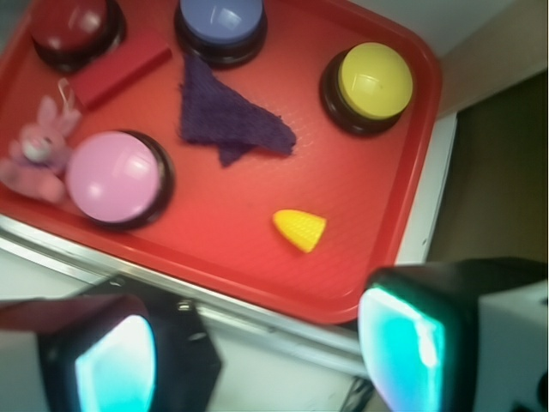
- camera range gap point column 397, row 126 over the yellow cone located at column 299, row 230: 4.1 centimetres
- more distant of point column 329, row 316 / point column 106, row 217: point column 329, row 316
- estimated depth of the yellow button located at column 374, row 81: 23.6 centimetres
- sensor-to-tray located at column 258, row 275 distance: 25.4 centimetres
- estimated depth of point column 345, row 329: 25.4 centimetres
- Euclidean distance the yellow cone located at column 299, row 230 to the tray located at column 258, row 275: 5.7 centimetres
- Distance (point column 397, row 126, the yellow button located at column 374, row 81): 6.2 centimetres
